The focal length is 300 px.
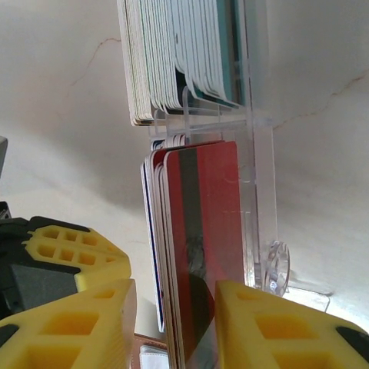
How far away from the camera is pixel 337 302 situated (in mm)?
173

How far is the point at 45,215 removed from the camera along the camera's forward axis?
1.114 ft

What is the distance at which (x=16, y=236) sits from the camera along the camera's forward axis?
174 mm

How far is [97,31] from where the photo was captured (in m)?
0.241

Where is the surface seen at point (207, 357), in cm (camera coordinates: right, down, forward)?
(0.7, 5.4, 9.3)

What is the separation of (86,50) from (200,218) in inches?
8.85

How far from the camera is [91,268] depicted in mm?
174

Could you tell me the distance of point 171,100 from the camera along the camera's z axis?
0.299ft

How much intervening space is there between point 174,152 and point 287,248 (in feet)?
0.427

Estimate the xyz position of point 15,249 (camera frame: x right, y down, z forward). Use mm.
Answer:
(-95, 37, 165)

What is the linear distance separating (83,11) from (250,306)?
0.265m

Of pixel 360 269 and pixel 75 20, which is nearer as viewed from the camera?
pixel 360 269

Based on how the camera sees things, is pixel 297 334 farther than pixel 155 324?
No

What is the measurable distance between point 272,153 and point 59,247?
0.138 meters

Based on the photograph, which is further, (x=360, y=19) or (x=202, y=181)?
(x=360, y=19)

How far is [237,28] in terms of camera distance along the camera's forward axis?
7.9 cm

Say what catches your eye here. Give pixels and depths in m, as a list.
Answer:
- red card (207,231): 0.090 m

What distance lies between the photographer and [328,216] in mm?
168
